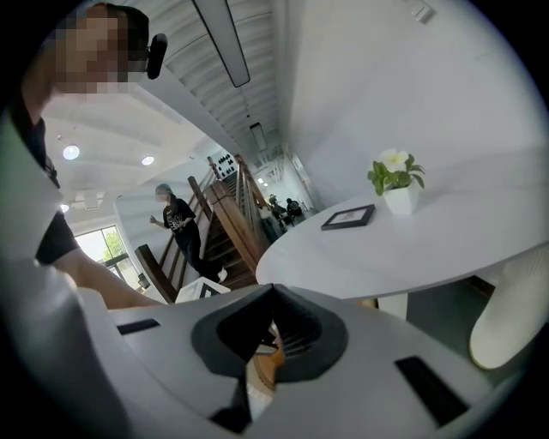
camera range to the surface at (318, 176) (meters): 2.3
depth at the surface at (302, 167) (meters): 3.0
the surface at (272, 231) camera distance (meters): 2.4
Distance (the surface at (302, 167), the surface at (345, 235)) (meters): 3.0
